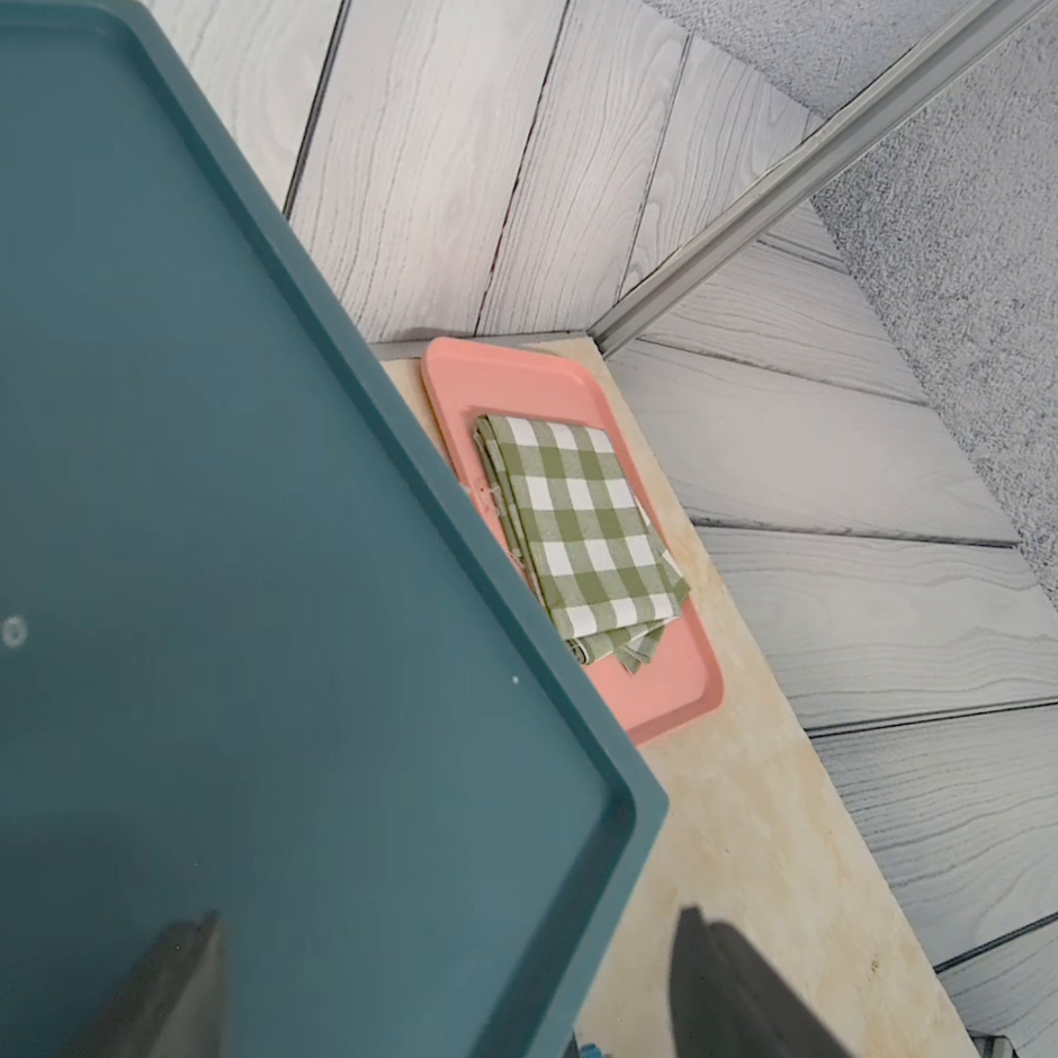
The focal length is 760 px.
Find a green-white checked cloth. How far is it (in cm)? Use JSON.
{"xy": [593, 557], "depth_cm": 55.0}
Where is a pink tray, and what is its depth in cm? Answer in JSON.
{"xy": [481, 379], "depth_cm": 56.9}
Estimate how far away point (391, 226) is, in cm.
45.4
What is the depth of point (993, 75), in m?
0.585
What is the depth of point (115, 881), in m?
0.107
